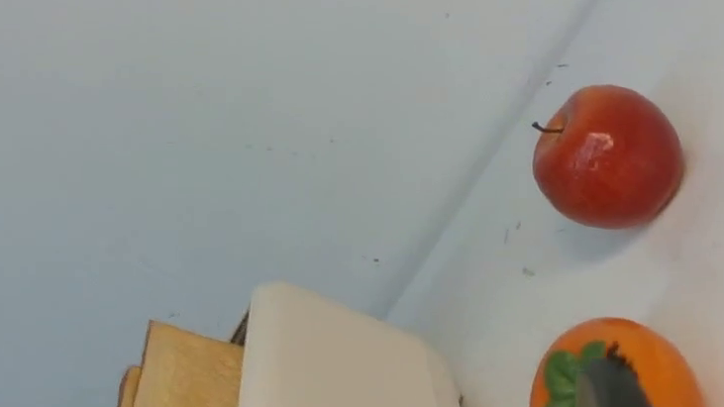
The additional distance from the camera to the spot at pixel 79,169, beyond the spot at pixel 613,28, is 10.8 centimetres.
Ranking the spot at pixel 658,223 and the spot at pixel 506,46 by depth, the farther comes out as the spot at pixel 506,46.
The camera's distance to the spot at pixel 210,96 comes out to 77.8 centimetres.
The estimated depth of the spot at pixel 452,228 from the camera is 81.7 centimetres.
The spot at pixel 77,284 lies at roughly 83.9 centimetres from the camera.
